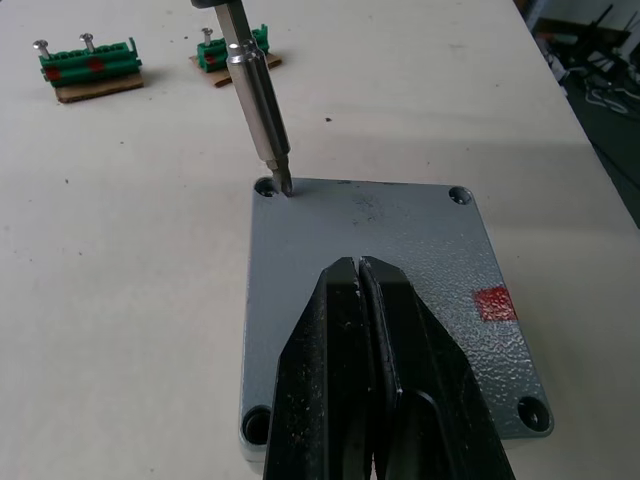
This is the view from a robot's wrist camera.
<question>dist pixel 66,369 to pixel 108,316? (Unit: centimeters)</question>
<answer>About 2.2 centimeters apart.</answer>
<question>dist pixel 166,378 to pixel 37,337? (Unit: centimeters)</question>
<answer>About 4.9 centimeters apart.</answer>
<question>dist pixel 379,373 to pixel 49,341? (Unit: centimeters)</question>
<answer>About 12.9 centimeters apart.</answer>
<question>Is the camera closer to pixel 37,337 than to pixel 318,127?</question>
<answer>yes</answer>
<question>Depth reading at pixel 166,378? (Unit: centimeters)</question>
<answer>It's roughly 13.5 centimeters from the lens.</answer>
